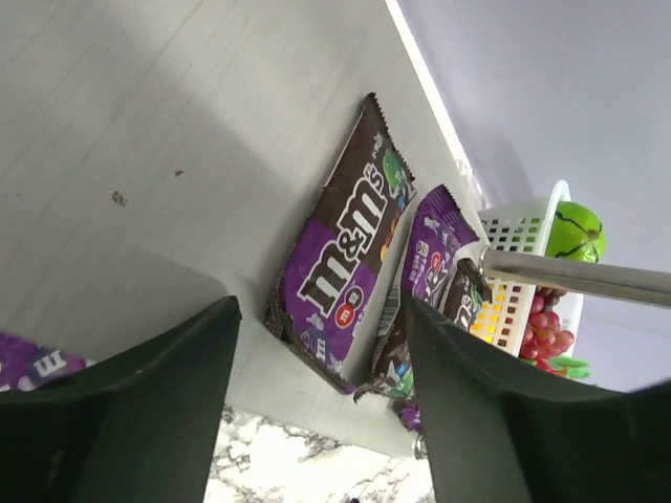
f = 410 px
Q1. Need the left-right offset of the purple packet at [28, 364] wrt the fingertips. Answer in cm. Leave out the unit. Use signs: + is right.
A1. -10.9

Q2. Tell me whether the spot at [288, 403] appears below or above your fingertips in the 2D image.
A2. below

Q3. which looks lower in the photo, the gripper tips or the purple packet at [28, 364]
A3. the purple packet at [28, 364]

